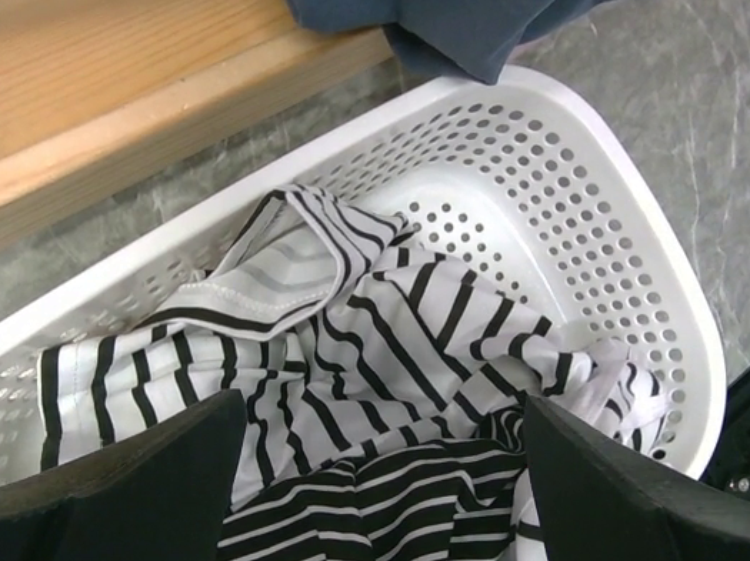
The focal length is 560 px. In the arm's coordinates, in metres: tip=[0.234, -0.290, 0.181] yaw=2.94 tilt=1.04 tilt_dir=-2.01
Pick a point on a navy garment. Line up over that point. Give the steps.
Navy garment: at (440, 33)
Spot straight below the gripper: (306, 404)
Gap right in the picture ≈ 0.035 m
Gap up in the picture ≈ 0.144 m
Picture right, in the arm's axes = (cos(yaw), sin(yaw)) = (cos(2.94), sin(2.94)) = (-0.980, 0.200)
Picture up, in the arm's axes = (-sin(yaw), cos(yaw)) = (-0.200, -0.980)
Move = gap right × picture right + gap up × picture up = 0.035 × (-0.980, 0.200) + 0.144 × (-0.200, -0.980) = (-0.063, -0.134) m
Target = tip + move = (0.234, -0.290) + (-0.063, -0.134) = (0.171, -0.424) m
Distance to move = √((-0.063)² + (-0.134)²) = 0.148 m
Lined up to begin with (within 0.02 m)? 0.148 ≥ 0.02, so no
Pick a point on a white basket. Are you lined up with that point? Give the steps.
White basket: at (519, 186)
Spot straight below the gripper: (306, 404)
Gap right in the picture ≈ 0.129 m
Gap up in the picture ≈ 0.129 m
Picture right, in the arm's axes = (cos(yaw), sin(yaw)) = (cos(2.94), sin(2.94)) = (-0.980, 0.200)
Picture up, in the arm's axes = (-sin(yaw), cos(yaw)) = (-0.200, -0.980)
Move = gap right × picture right + gap up × picture up = 0.129 × (-0.980, 0.200) + 0.129 × (-0.200, -0.980) = (-0.152, -0.101) m
Target = tip + move = (0.234, -0.290) + (-0.152, -0.101) = (0.082, -0.391) m
Distance to move = √((-0.152)² + (-0.101)²) = 0.182 m
Lined up (within 0.02 m)? 0.182 ≥ 0.02, so no
